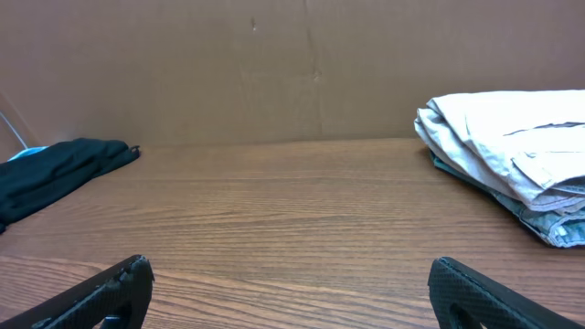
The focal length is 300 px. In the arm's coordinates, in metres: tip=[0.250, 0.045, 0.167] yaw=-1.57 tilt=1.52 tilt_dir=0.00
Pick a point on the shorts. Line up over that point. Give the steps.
Shorts: pixel (507, 137)
Spot straight below the gripper: below the picture
Gap right in the picture ≈ 0.239 m
Gap up in the picture ≈ 0.246 m
Picture right, in the arm's axes = (cos(yaw), sin(yaw)) = (cos(-1.57), sin(-1.57)) = (0.001, -1.000)
Picture up, in the arm's axes = (-sin(yaw), cos(yaw)) = (1.000, 0.001)
Move = gap right * picture right + gap up * picture up = 0.239 * (0.001, -1.000) + 0.246 * (1.000, 0.001) = (0.246, -0.239) m
Target = tip + move = (0.250, 0.045) + (0.246, -0.239) = (0.496, -0.194) m
Distance to move = sqrt(0.246^2 + (-0.239)^2) = 0.343 m
Lined up already (within 0.02 m)? 0.343 >= 0.02, so no
